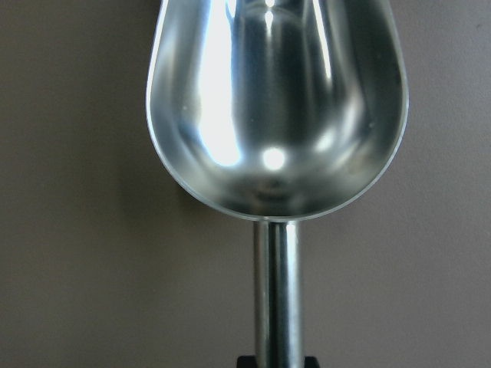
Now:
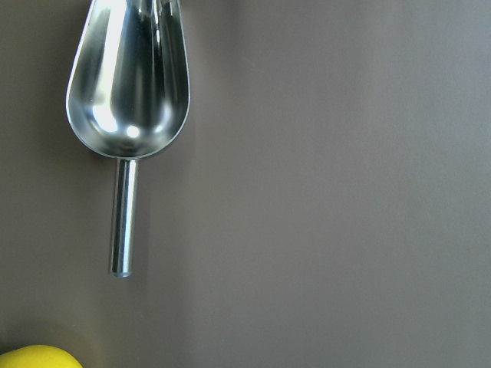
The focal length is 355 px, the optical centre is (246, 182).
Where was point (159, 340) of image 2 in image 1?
out of view
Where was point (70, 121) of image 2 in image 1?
[159, 152]
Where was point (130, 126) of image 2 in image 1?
[267, 150]
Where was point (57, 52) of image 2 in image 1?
[112, 30]
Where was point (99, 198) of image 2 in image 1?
[203, 277]
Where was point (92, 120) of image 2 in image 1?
[197, 146]
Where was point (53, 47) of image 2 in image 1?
[104, 22]
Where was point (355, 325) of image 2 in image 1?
out of view
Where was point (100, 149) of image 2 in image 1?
[221, 203]
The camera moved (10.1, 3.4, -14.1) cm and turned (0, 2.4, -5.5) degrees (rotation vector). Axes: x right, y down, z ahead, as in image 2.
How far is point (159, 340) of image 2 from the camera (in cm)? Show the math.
Same point in image 1: out of view, so can't triangulate
Estimated depth ≈ 34.9 cm
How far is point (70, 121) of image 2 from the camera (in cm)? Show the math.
Same point in image 1: (159, 152)
Lens distortion: small
With the camera's turn undone = (159, 152) rotated by (0, -2.4, 5.5) degrees = (146, 143)
Parallax in x = 146 − 70 = 76 px
Pixels from centre = 146 − 246 = -100 px
Depth = (focal length × move right − pixels from centre × move ahead) ÷ parallax = (355 × 10.1 − (-100) × (-14.1)) ÷ 76 = (3585.5 − 1410) ÷ 76 = 2175.5 ÷ 76 = 28.6 cm
